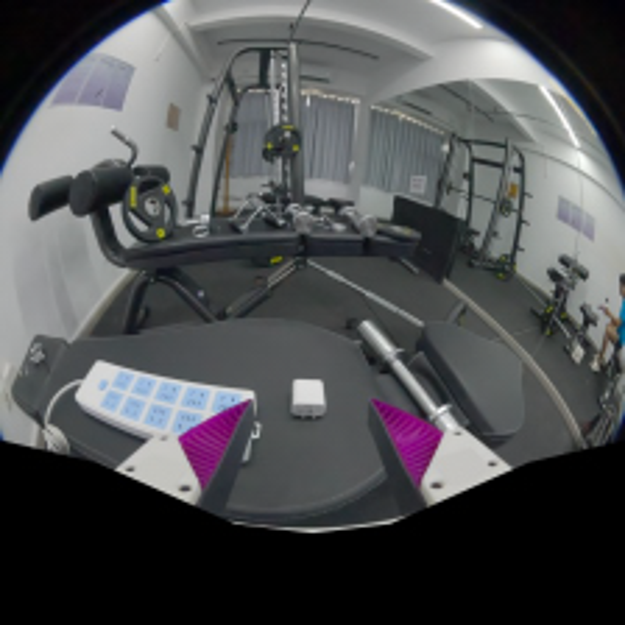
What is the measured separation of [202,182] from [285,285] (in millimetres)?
2705

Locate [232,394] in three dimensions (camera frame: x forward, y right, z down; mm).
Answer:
(295, -104, 109)

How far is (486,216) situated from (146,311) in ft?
17.609

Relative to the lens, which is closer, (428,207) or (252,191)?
(428,207)

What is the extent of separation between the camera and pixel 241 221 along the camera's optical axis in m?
0.808

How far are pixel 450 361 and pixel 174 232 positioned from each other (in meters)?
0.935

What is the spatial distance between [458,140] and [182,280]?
509.0cm

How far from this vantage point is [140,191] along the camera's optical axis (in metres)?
0.598

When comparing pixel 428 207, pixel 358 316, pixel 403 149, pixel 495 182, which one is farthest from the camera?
pixel 403 149

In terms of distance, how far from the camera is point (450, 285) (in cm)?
208.7

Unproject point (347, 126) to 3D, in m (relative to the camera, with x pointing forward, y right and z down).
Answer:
(3.553, 0.646, -3.451)

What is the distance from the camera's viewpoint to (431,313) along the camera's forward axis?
5.440ft

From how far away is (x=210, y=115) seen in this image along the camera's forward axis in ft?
4.609

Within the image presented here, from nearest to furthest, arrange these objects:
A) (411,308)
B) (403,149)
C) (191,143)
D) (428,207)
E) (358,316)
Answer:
(358,316) → (411,308) → (428,207) → (191,143) → (403,149)

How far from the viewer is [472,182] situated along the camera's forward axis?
3616mm

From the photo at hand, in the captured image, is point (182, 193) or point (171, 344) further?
point (182, 193)

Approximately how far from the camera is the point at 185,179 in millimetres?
2826

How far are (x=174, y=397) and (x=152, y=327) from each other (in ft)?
3.968

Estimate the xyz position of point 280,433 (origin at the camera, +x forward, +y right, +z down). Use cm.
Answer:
(28.5, -4.2, 15.7)

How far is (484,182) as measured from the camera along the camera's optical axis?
3.446 metres

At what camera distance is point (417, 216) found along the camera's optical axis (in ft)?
8.055

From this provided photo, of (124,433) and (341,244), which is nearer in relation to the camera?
(124,433)

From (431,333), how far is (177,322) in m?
1.321
